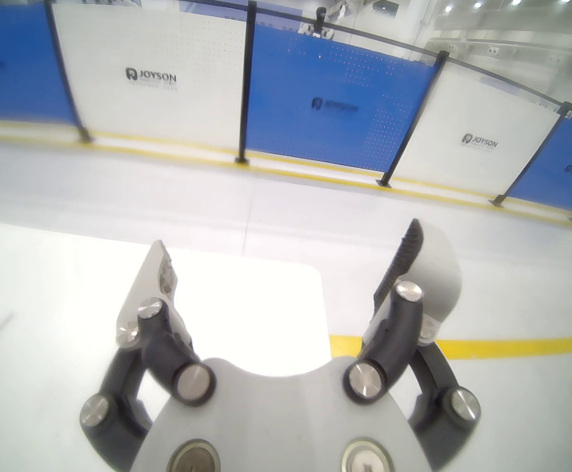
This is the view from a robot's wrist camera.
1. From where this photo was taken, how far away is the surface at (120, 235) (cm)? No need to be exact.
127 cm.
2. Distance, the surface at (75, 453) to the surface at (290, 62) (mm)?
2100 mm.
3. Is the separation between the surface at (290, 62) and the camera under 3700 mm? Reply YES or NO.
YES.
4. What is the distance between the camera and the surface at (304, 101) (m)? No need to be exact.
1.80 m.
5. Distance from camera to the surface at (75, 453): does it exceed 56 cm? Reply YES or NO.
NO.
